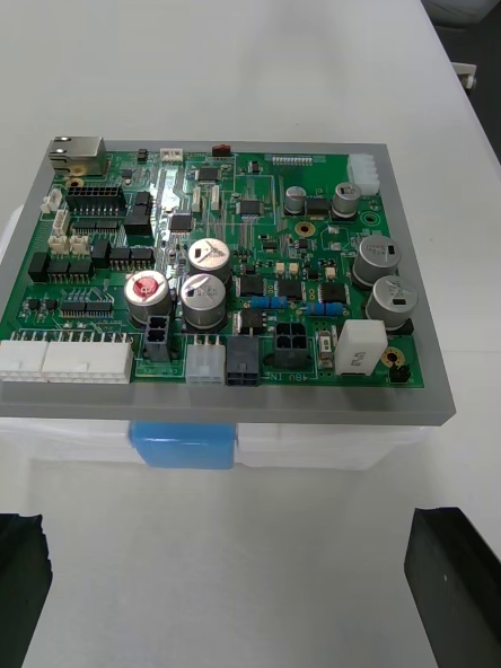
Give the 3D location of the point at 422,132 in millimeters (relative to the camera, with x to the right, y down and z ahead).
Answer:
(200, -234, 511)

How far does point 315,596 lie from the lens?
10.45 inches

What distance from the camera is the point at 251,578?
0.271 metres

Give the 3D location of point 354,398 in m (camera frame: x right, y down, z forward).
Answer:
(0.039, 0.024, 0.168)

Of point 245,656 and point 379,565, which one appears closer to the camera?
point 245,656

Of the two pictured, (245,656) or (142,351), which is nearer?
(142,351)

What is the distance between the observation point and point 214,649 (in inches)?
9.88

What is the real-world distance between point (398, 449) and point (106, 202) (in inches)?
9.81

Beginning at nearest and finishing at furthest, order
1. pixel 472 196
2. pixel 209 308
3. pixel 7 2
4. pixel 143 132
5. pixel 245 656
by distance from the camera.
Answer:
pixel 209 308
pixel 245 656
pixel 472 196
pixel 143 132
pixel 7 2

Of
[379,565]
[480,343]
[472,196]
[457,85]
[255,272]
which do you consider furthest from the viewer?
[457,85]

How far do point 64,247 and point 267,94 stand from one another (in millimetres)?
448

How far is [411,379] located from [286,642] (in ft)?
0.598

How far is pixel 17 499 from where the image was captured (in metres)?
0.296

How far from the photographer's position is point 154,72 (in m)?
0.574

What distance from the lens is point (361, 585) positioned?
0.268 m

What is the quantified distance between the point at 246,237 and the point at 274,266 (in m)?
0.023

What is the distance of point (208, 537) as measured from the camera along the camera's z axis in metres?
0.284

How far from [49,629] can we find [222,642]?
0.102m

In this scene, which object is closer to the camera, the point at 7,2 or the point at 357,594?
the point at 357,594

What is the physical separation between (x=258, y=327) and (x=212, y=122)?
419 mm

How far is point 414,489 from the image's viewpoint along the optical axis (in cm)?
30.0

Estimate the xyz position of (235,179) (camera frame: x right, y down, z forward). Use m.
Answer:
(-0.008, -0.081, 0.231)

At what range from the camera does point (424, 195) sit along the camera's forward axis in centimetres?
45.5
